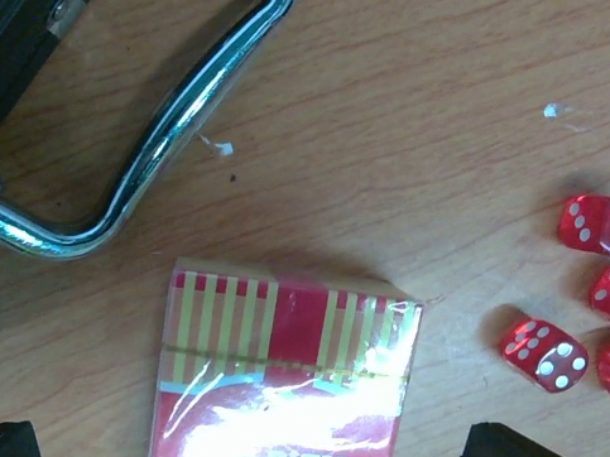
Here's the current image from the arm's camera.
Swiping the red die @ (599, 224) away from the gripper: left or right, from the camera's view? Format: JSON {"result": "right"}
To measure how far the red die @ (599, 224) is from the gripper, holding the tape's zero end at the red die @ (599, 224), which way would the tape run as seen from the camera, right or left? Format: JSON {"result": "left"}
